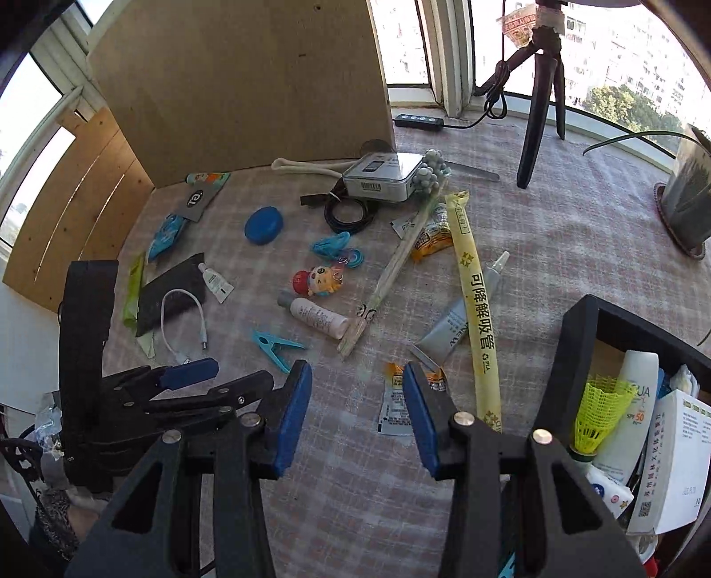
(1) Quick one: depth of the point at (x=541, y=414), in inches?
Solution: approximately 6.5 in
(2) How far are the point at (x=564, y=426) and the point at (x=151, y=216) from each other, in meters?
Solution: approximately 0.691 m
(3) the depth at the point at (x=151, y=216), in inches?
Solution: approximately 17.2 in
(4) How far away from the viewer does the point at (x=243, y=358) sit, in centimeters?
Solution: approximately 25.8 cm
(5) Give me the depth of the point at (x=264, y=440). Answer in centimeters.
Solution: approximately 7.1 cm
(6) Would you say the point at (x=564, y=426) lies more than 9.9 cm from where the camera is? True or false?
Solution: true
